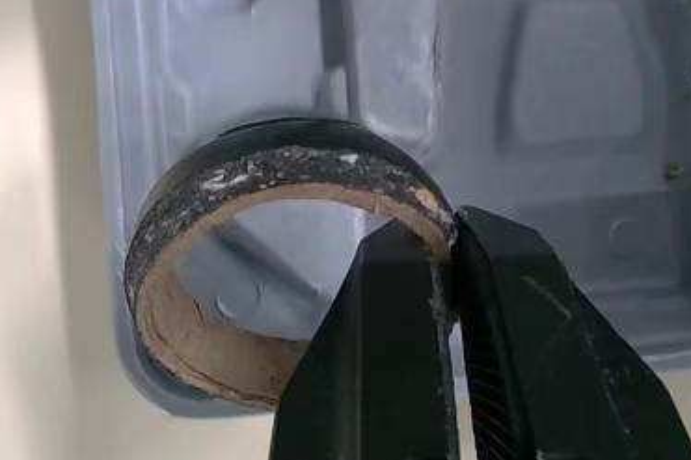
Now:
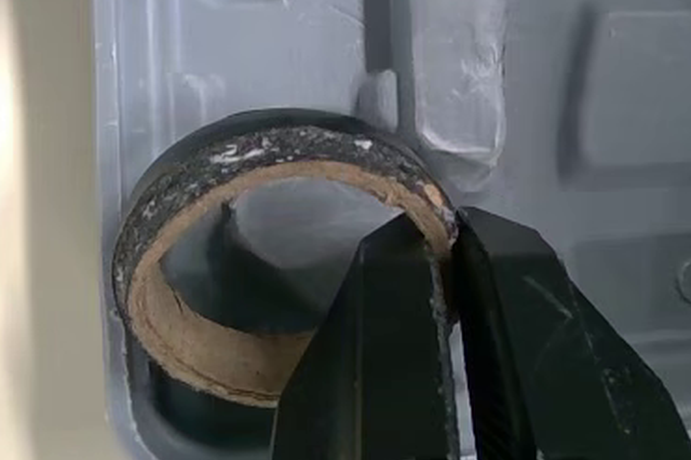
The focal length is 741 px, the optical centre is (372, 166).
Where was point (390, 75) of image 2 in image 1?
[341, 72]
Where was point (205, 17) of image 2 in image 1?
[189, 32]
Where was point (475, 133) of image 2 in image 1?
[411, 118]
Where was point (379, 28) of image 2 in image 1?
[334, 33]
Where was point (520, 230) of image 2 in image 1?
on the gripper
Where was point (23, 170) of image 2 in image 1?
[51, 163]
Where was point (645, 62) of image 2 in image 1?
[571, 49]
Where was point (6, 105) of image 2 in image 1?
[36, 110]
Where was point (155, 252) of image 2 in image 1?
moved
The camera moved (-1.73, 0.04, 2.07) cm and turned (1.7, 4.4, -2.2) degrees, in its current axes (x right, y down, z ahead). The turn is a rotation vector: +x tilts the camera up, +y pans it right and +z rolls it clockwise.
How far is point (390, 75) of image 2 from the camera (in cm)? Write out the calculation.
In image 1: (341, 72)
Lens distortion: small
Corrected for the turn = (341, 72) rotated by (-1.7, -4.4, 2.2) degrees = (287, 92)
Shift in x = 287 − 390 = -103 px
Pixels from centre = 287 − 372 = -85 px
Depth = (focal length × move right − pixels from centre × move ahead) / shift = (741 × (-1.73) − (-85) × 2.07) / (-103) = (-1281.93 − (-175.95)) / (-103) = -1105.98 / (-103) = 10.7 cm
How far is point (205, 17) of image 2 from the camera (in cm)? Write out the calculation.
In image 1: (189, 32)
Lens distortion: small
Corrected for the turn = (189, 32) rotated by (-1.7, -4.4, 2.2) degrees = (133, 44)
Shift in x = 133 − 205 = -72 px
Pixels from centre = 133 − 372 = -239 px
Depth = (focal length × move right − pixels from centre × move ahead) / shift = (741 × (-1.73) − (-239) × 2.07) / (-72) = (-1281.93 − (-494.73)) / (-72) = -787.2 / (-72) = 10.9 cm
